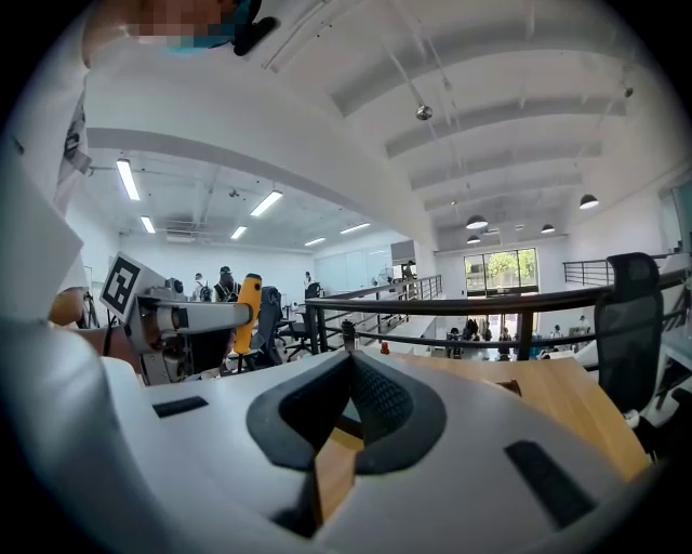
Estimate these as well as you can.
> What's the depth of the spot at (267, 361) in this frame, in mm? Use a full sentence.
The spot at (267, 361) has a depth from the camera of 1367 mm.
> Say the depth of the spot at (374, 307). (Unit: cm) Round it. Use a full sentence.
The distance from the camera to the spot at (374, 307) is 106 cm.
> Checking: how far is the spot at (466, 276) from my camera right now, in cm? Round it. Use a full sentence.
From the viewpoint of this photo, the spot at (466, 276) is 658 cm away.
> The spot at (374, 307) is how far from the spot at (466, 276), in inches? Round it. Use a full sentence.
The distance separating the spot at (466, 276) and the spot at (374, 307) is roughly 299 in.
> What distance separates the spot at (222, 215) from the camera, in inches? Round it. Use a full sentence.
From the lens, the spot at (222, 215) is about 179 in away.
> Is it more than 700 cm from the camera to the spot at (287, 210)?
no
